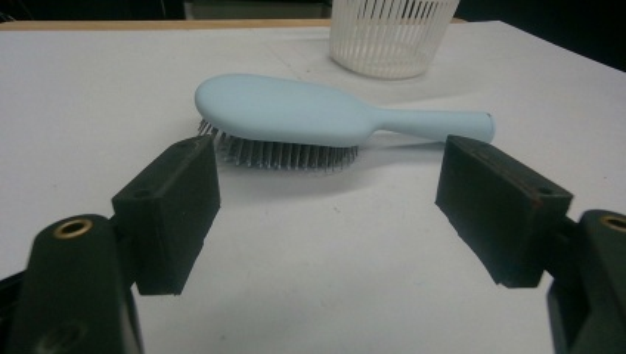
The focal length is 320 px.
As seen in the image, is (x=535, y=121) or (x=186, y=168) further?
(x=535, y=121)

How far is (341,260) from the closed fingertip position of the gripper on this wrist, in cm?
8.0

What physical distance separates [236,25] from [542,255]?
0.486 meters

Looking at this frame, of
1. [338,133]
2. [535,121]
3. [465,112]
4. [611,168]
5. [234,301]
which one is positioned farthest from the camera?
[535,121]

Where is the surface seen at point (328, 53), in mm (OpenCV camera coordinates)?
(19, -152, 392)

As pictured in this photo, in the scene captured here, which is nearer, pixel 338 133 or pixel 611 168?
pixel 338 133

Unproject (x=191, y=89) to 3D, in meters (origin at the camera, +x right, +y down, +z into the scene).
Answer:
(-0.107, -0.077, 0.279)

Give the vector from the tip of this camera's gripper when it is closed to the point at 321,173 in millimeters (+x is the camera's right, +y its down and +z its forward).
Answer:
(1, 2, 112)

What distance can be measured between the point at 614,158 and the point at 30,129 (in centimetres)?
47.6

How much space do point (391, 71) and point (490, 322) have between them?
0.878 feet

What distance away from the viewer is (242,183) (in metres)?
0.202

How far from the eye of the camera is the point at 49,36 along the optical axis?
0.313 m

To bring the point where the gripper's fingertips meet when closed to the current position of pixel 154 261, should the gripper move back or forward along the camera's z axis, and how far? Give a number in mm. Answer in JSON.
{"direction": "back", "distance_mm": 33}

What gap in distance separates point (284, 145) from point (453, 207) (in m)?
0.142

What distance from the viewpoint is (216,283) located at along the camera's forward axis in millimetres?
150

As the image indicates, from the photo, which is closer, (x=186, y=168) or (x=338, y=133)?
(x=186, y=168)

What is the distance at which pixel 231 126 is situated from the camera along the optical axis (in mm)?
184

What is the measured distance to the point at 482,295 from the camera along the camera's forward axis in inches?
6.53

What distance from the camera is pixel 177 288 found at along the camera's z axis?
0.257ft

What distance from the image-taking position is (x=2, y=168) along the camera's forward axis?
18.1 cm

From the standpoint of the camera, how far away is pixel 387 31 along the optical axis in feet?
1.035

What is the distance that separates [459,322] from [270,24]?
1.530 ft

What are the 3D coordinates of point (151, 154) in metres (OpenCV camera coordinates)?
(-0.106, -0.015, 0.210)

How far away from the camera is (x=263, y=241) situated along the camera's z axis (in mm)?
172

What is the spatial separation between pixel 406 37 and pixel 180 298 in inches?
12.12

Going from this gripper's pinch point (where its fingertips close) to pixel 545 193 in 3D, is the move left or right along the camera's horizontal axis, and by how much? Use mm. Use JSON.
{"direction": "right", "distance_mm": 50}

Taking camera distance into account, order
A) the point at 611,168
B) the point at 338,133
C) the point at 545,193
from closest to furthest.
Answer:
the point at 545,193 < the point at 338,133 < the point at 611,168
